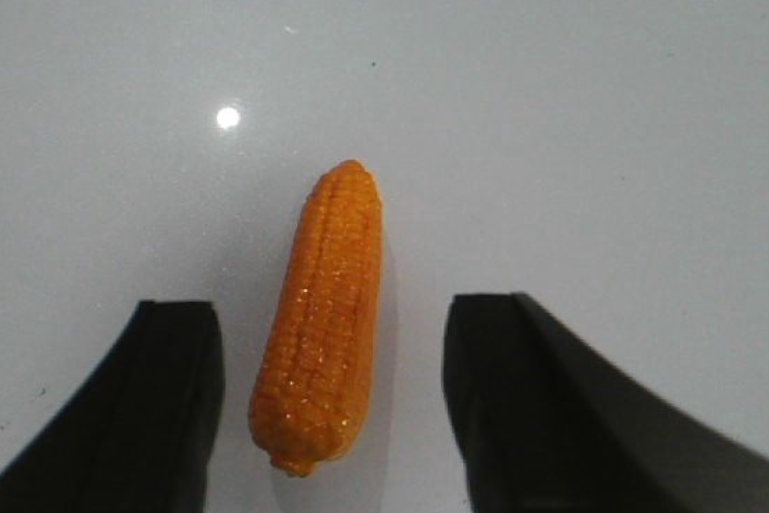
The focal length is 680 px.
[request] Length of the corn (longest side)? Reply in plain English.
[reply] 13.0 cm end to end.
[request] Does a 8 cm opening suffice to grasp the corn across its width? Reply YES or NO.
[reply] YES.
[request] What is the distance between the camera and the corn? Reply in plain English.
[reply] 25.2 cm.
